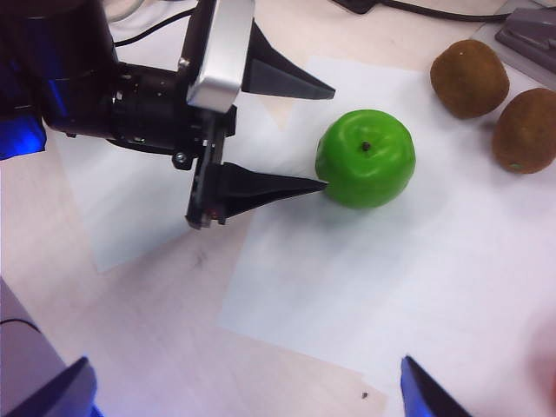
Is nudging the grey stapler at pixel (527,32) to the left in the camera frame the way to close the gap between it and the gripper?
yes

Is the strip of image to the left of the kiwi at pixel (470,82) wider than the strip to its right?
yes

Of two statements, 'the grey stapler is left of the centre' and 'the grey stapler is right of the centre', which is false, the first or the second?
the first

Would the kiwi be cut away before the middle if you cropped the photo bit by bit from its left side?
no

